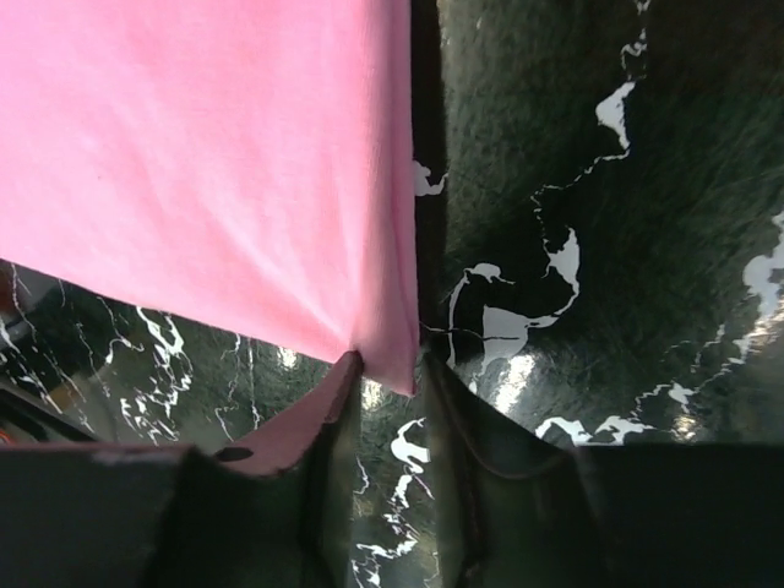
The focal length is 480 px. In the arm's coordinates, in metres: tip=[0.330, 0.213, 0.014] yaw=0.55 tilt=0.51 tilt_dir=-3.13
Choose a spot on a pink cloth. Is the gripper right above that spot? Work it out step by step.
Pink cloth: at (205, 153)
Going straight down, the gripper lands at: (391, 361)
Error right in the picture: about -0.052 m
Error up in the picture: about 0.060 m
Picture right, in the arm's axes = (cos(yaw), sin(yaw)) = (cos(0.55), sin(0.55)) = (0.853, 0.523)
Picture up, in the arm's axes = (-sin(yaw), cos(yaw)) = (-0.523, 0.853)
Move = error right * picture right + error up * picture up = -0.052 * (0.853, 0.523) + 0.060 * (-0.523, 0.853) = (-0.076, 0.024) m
Goal = tip + move = (0.330, 0.213) + (-0.076, 0.024) = (0.254, 0.237) m
Distance to move = sqrt((-0.076)^2 + 0.024^2) = 0.080 m
Lined up (within 0.02 m)? 0.080 >= 0.02, so no
